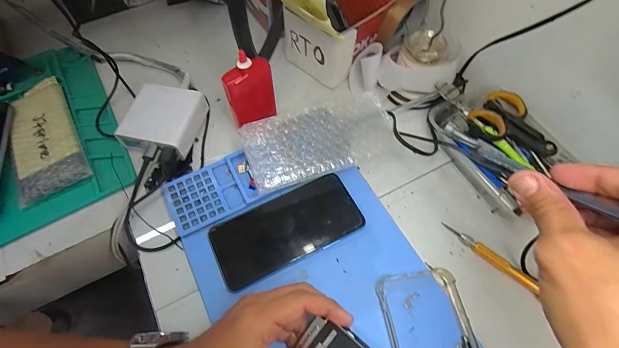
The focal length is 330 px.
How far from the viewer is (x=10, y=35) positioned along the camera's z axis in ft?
1.67

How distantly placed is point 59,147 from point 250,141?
0.25 meters

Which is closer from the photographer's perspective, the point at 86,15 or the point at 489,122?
the point at 489,122

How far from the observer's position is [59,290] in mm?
433

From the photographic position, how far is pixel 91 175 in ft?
1.31

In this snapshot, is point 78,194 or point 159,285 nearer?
point 159,285

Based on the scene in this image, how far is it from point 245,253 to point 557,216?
26.7cm

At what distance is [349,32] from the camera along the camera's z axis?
16.31 inches

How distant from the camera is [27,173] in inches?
15.54

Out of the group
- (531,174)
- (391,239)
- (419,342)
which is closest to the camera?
(531,174)

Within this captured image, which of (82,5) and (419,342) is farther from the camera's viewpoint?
(82,5)

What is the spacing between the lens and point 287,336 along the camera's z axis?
12.33 inches

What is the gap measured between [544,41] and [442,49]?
0.12 metres

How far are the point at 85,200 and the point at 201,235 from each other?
0.17 meters

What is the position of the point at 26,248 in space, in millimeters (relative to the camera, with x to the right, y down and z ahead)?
(-328, 86, 368)

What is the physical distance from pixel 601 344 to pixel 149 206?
407 mm

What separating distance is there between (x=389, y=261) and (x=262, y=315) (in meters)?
0.16

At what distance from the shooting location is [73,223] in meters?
0.38

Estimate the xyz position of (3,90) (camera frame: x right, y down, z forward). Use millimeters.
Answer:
(-467, -127, 476)

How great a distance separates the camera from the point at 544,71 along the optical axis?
371 millimetres

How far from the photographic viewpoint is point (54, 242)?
37.4 centimetres

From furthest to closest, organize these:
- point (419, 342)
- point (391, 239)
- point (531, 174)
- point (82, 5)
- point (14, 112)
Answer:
1. point (82, 5)
2. point (14, 112)
3. point (391, 239)
4. point (419, 342)
5. point (531, 174)

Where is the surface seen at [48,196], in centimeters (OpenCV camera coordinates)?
(-32.2, 2.7, 39.0)
